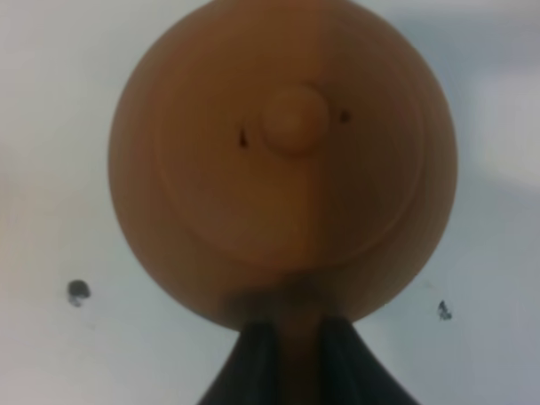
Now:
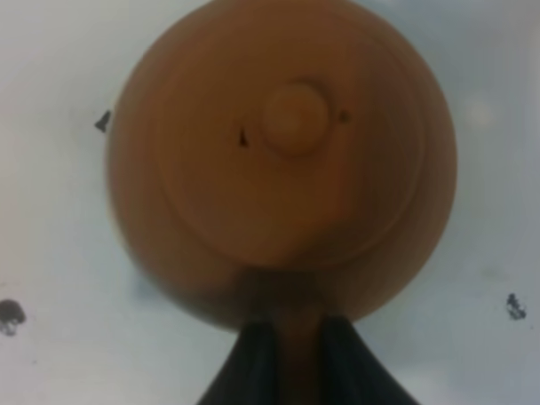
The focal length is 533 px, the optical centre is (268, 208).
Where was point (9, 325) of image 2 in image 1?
[77, 299]
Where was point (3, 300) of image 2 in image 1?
[75, 280]
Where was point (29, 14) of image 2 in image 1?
[113, 78]
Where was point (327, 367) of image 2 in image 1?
on the gripper
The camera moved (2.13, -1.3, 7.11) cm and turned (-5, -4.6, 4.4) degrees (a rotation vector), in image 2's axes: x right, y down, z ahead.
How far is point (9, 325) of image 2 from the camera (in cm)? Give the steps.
Match in image 1: (77, 299)
Lens distortion: small
Corrected for the turn = (77, 299) rotated by (5, 4.6, -4.4) degrees = (131, 262)
Shift in x = 131 - 9 = 122 px
Pixels from centre = 131 - 268 = -137 px
Depth = (focal length * move right - pixels from centre * move ahead) / shift = (533 * 2.13 - (-137) * 7.11) / 122 = (1135.29 - (-974.07)) / 122 = 2109.36 / 122 = 17.3 cm
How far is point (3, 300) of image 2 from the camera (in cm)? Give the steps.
Match in image 1: (75, 280)
Lens distortion: small
Corrected for the turn = (75, 280) rotated by (5, 4.6, -4.4) degrees = (128, 244)
Shift in x = 128 - 3 = 125 px
Pixels from centre = 128 - 268 = -140 px
Depth = (focal length * move right - pixels from centre * move ahead) / shift = (533 * 2.13 - (-140) * 7.11) / 125 = (1135.29 - (-995.4)) / 125 = 2130.69 / 125 = 17.0 cm
